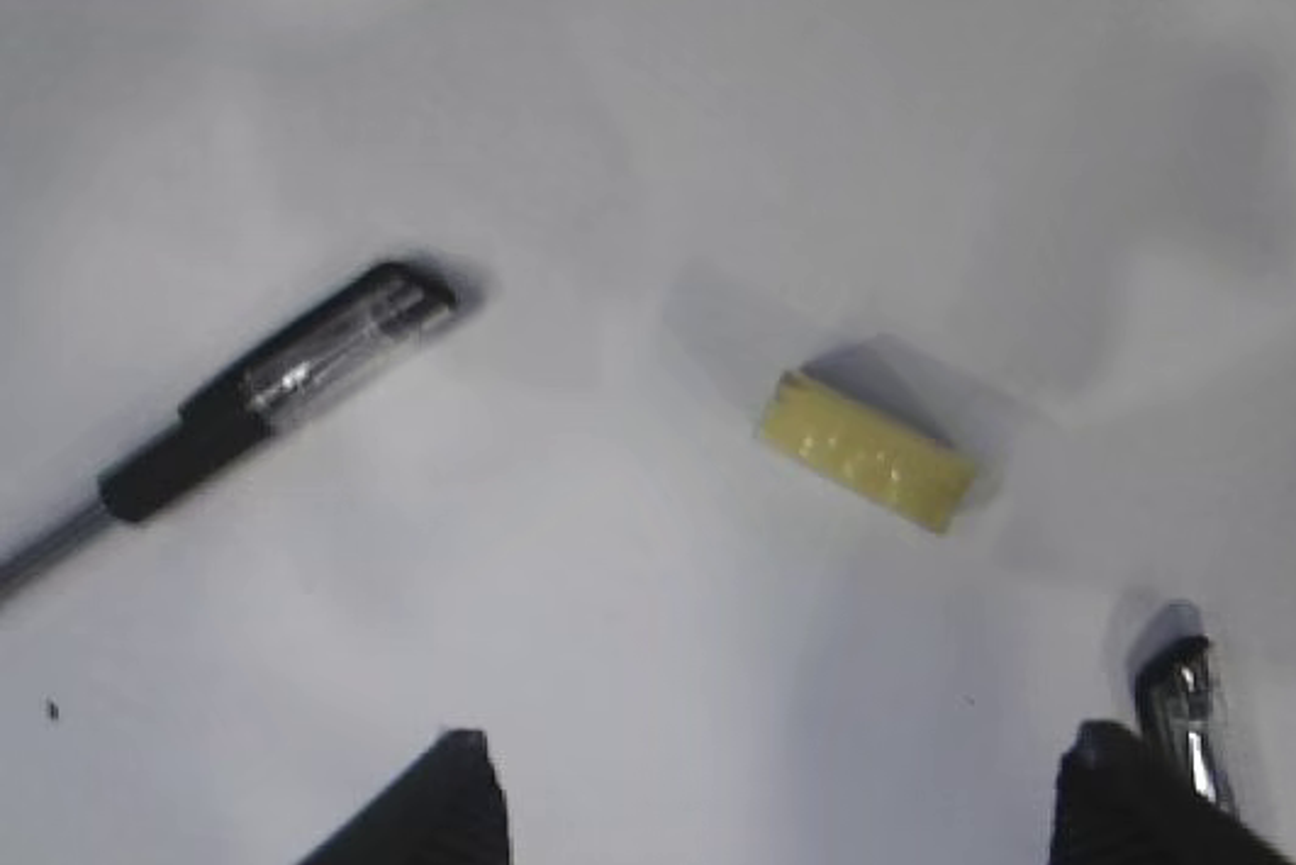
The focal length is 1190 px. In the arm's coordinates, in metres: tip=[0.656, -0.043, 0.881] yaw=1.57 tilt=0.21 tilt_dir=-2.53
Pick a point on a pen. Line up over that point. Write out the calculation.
Pen: pixel (300, 371)
Where the gripper would land: (825, 535)
Error right in the image ≈ -0.086 m
Error up in the image ≈ 0.027 m
Image right, in the arm's axes = (cos(yaw), sin(yaw)) = (cos(1.57), sin(1.57)) = (0.001, 1.000)
Image up, in the arm's axes = (-sin(yaw), cos(yaw)) = (-1.000, 0.001)
Move = error right * image right + error up * image up = -0.086 * (0.001, 1.000) + 0.027 * (-1.000, 0.001) = (-0.027, -0.086) m
Target = tip + move = (0.656, -0.043) + (-0.027, -0.086) = (0.629, -0.129) m
Length of the move = sqrt((-0.027)^2 + (-0.086)^2) = 0.090 m
Lined up before the move (within 0.02 m)? 0.090 >= 0.02, so no
